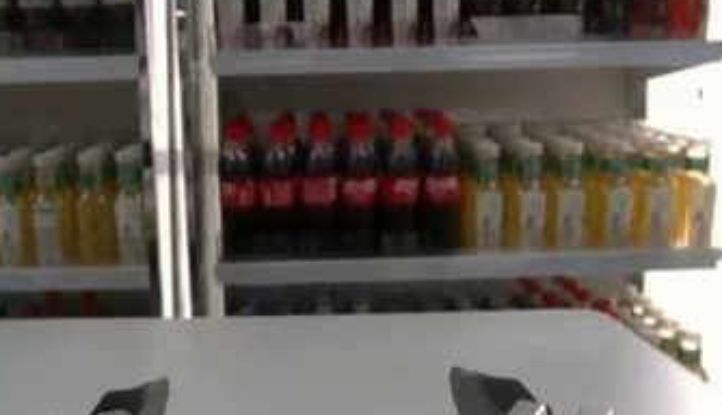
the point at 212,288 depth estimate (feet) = 4.0
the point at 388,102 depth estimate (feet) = 5.1
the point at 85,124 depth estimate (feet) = 5.0
